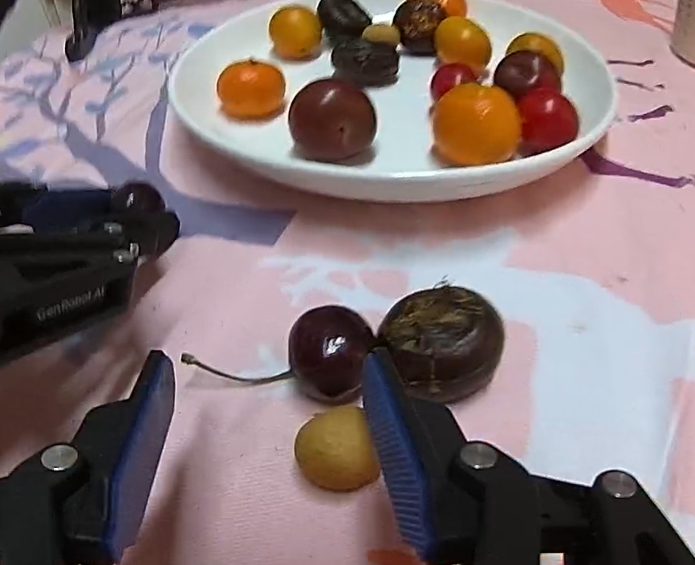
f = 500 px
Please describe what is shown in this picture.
Robotic grippers are positioned over a patterned pink tablecloth on which several pieces of fruit lie in front of a white plate holding more fruit.
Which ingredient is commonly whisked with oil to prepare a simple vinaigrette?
Vinegar
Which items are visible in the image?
Black grippers, a white plate, a patterned tablecloth, and assorted small fruits and other round foods are visible.
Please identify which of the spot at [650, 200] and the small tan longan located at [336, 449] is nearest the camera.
The small tan longan located at [336, 449].
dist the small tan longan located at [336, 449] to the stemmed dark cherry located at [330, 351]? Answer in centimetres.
2.9 centimetres.
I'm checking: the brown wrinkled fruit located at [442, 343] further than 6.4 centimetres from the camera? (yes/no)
Yes.
